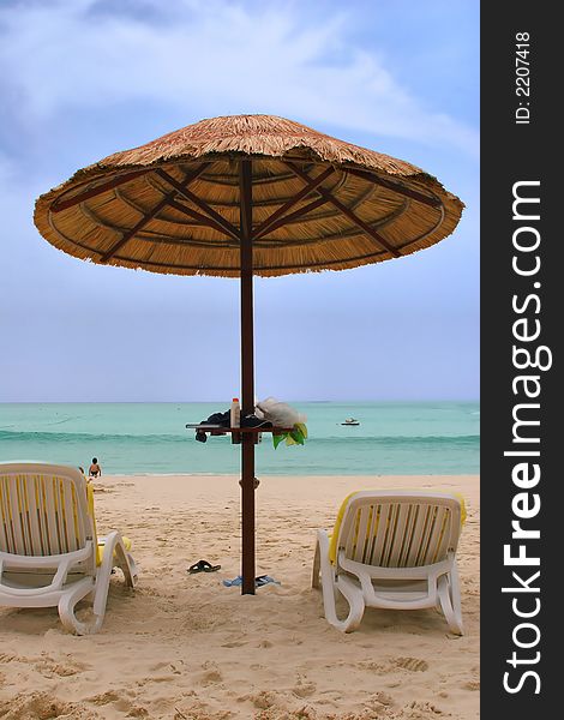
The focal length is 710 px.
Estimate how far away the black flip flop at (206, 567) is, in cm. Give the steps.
Endpoints: (187, 569), (220, 566)
Real span: about 23.0 cm
Span in the image = sqrt((220 - 187)^2 + (569 - 566)^2) = 33 px
Depth = focal length * real span / span in the image = 710 * 23.0 / 33 = 494.8 cm
